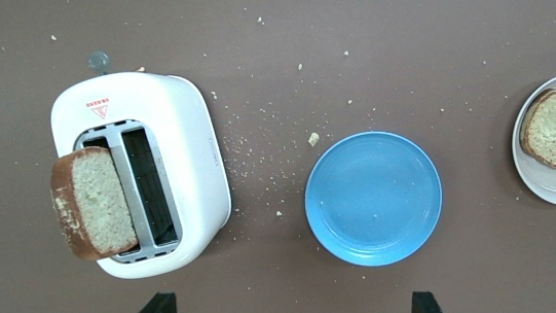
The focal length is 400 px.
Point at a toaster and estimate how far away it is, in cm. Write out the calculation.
Pixel: (147, 116)
Edge pixels: (113, 74), (177, 268)
Span in pixels = √((177 − 113)² + (268 − 74)²) = 204 px
True span ≈ 21.5 cm
Distance = focal length × true span ÷ span in pixels = 400 × 21.5 ÷ 204 = 42.2 cm
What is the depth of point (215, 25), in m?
0.56
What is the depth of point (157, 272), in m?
0.43
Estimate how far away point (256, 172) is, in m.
0.58
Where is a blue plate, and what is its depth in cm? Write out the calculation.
Pixel: (373, 188)
Edge pixels: (305, 198), (441, 198)
Span in pixels = 441 − 305 = 136 px
True span ≈ 19.7 cm
Distance = focal length × true span ÷ span in pixels = 400 × 19.7 ÷ 136 = 57.9 cm
